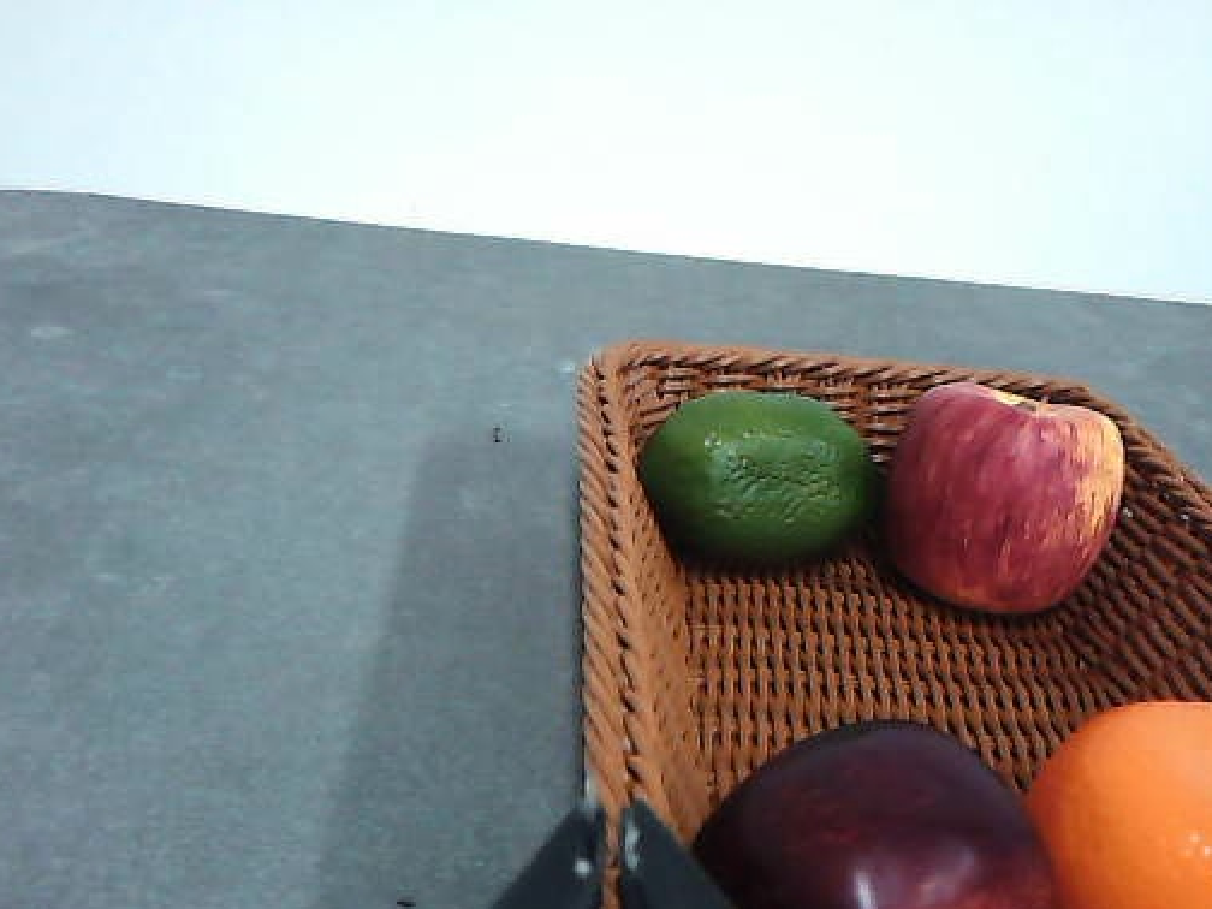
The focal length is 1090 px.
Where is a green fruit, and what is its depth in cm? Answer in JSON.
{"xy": [761, 474], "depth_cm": 34.4}
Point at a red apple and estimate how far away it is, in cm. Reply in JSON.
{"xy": [1001, 494], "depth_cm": 32.8}
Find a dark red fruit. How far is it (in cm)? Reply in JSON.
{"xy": [878, 869], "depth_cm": 19.1}
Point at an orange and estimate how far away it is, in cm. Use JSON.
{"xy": [1201, 864], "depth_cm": 20.5}
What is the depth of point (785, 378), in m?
0.401
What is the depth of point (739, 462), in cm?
34.3
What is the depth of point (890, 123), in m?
0.676
